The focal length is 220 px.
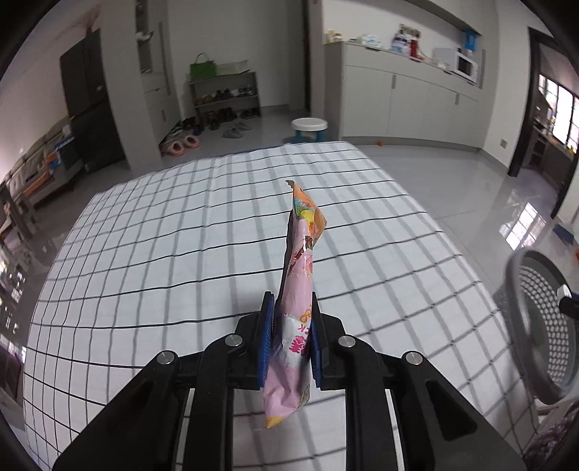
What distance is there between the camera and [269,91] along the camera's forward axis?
2.38 metres

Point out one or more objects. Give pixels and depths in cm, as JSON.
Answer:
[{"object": "checked tablecloth", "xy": [174, 254], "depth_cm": 25.7}]

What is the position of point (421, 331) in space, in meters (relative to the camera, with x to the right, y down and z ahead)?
(0.127, 0.085, 0.174)

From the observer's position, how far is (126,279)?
229mm

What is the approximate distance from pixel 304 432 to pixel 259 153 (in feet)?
1.57

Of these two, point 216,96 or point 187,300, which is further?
point 216,96

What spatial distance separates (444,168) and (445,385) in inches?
75.20

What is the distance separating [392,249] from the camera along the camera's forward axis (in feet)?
0.82

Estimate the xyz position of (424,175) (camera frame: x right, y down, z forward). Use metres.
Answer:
(0.927, -0.461, 1.281)

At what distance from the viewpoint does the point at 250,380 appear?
61 millimetres

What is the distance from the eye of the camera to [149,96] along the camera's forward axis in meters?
1.30

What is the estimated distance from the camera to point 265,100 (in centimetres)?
246.3

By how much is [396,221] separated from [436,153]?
1.98 meters

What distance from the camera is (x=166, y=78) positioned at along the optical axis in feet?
5.43

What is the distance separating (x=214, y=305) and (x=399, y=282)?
0.20 meters

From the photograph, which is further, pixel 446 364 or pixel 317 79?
pixel 317 79

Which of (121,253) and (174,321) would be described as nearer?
(174,321)

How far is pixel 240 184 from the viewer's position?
364 mm
